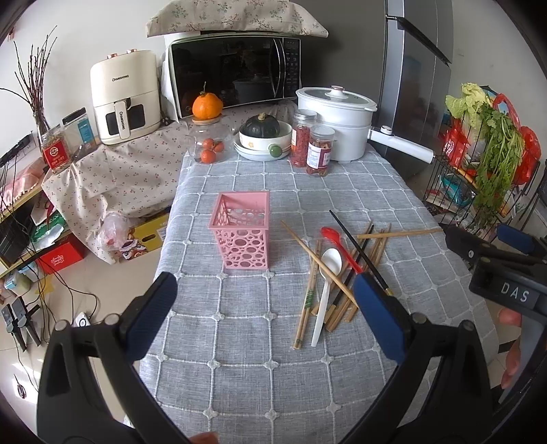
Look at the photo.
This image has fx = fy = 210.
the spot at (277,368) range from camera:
0.207 m
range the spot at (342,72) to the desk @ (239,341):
0.908 m
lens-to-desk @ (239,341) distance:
0.235 m
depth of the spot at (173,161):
0.647 m
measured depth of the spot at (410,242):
0.343 m
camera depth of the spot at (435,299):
0.242 m
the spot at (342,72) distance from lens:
0.653 m
